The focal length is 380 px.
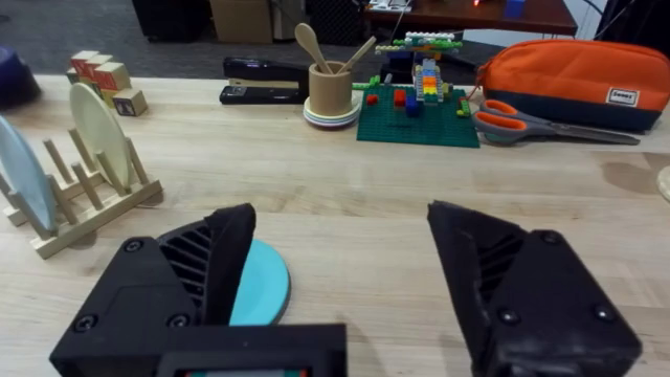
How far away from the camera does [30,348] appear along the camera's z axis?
0.962 feet

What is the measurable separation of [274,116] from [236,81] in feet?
0.35

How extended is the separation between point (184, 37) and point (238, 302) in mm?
3345

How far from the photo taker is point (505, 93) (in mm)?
536

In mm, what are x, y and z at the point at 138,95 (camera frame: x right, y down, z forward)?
(-293, -127, 558)

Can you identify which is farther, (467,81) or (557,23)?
(467,81)

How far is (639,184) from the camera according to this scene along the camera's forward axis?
0.44 metres

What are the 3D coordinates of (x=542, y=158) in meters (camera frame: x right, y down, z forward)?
(0.253, -0.030, 0.476)

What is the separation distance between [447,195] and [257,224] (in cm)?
20.8

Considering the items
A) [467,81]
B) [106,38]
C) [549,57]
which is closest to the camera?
[549,57]

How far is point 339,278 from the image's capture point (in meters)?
0.34

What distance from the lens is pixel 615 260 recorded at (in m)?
0.35

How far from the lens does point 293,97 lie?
0.58m

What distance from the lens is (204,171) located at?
0.46 m

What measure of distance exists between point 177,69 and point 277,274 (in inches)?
113.09

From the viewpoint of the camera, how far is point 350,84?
0.51 m

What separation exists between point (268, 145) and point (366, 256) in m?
0.22

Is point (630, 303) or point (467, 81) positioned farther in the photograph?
point (467, 81)

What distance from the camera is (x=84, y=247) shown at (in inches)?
14.54

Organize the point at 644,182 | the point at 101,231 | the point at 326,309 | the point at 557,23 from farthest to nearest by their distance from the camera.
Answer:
the point at 557,23
the point at 644,182
the point at 101,231
the point at 326,309

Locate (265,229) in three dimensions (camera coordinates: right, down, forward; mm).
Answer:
(-75, 47, 386)

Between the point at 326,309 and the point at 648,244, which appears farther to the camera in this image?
the point at 648,244

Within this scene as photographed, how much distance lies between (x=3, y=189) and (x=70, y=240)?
0.08m
